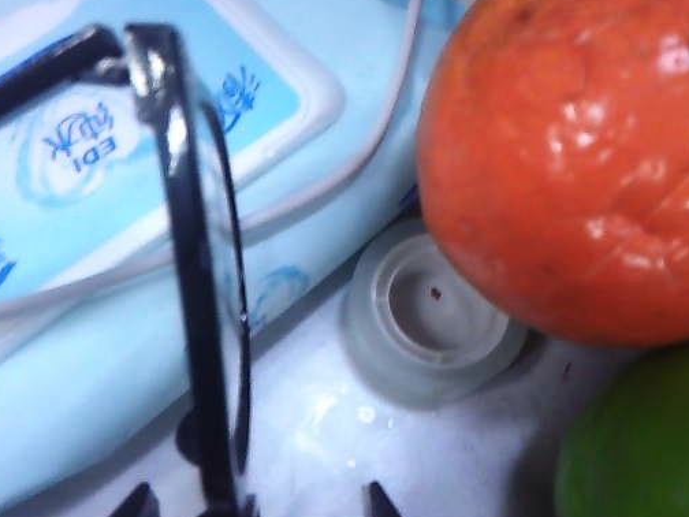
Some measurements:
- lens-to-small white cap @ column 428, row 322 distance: 164 mm
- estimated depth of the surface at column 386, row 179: 148 mm
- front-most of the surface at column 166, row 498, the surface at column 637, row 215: the surface at column 637, row 215
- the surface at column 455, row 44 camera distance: 120 mm
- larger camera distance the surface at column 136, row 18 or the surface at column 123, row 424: the surface at column 136, row 18
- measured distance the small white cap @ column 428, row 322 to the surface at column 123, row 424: 79 mm
